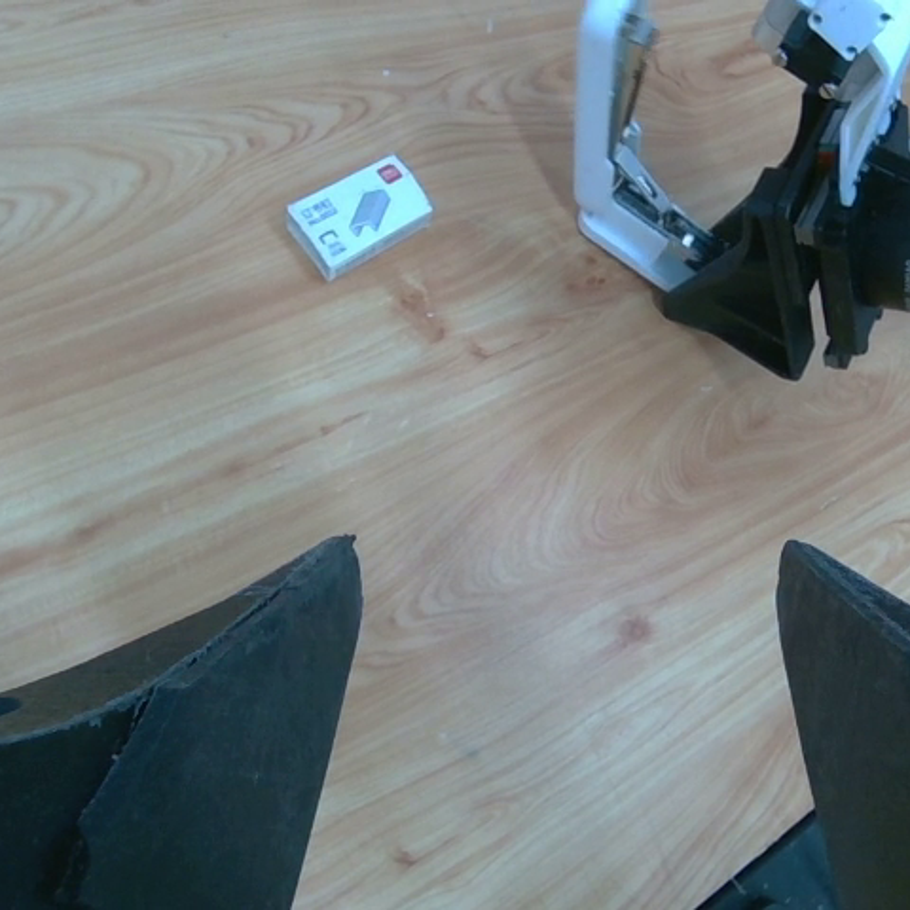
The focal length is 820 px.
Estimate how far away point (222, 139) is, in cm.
34.1
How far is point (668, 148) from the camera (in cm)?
43.5
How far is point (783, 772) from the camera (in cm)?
37.9
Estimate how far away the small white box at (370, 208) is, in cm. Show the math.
Real size ≈ 5.6 cm
Endpoints: (304, 245), (417, 183)
Size in pixels = √((417 - 304)² + (245 - 183)²) = 129 px
Distance from the camera = focal length × real size / size in pixels = 820 × 5.6 / 129 = 35.6 cm
